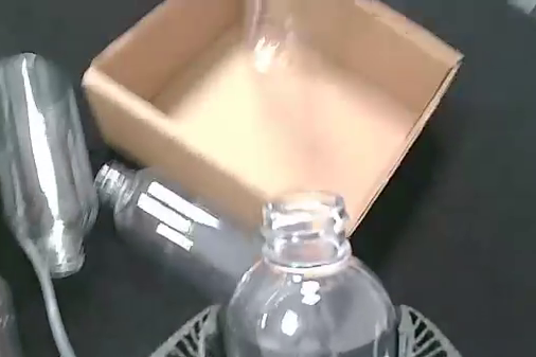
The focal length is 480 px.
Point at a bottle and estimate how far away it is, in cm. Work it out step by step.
Pixel: (168, 225)
Endpoints: (152, 252), (189, 198)
Size in the image = sqrt((189 - 152)^2 + (252 - 198)^2) = 65 px
True size ≈ 3.5 cm
Depth = focal length * true size / size in the image = 480 * 3.5 / 65 = 25.8 cm
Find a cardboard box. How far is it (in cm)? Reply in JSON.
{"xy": [180, 100], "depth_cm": 31.1}
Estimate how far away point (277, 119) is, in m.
0.317
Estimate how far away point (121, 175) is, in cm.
25.9
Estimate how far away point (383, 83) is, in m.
0.323
